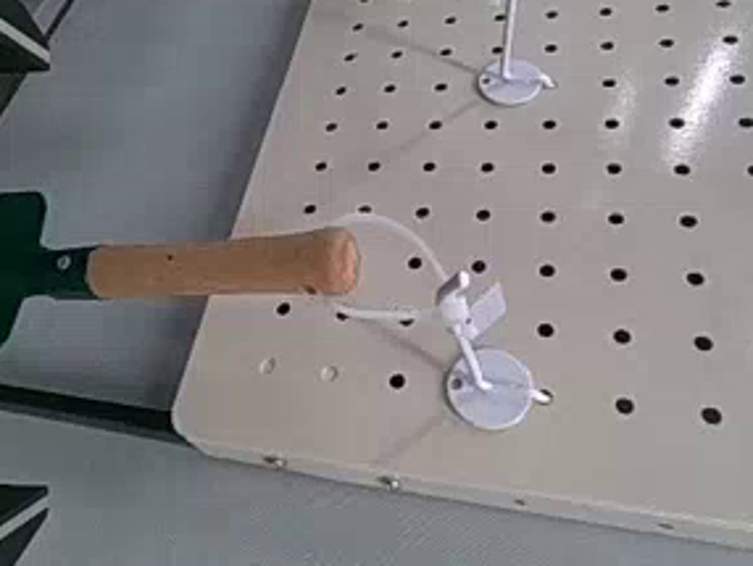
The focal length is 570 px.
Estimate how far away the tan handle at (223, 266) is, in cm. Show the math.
Real size ≈ 1.5 cm
Edge pixels: (223, 243), (224, 293)
Apparent size = sqrt((224 - 223)^2 + (293 - 243)^2) = 50 px
Distance = focal length * real size / apparent size = 570 * 1.5 / 50 = 17.1 cm
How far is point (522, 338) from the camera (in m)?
0.236
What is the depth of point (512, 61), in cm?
31.2
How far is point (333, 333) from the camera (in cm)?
25.6
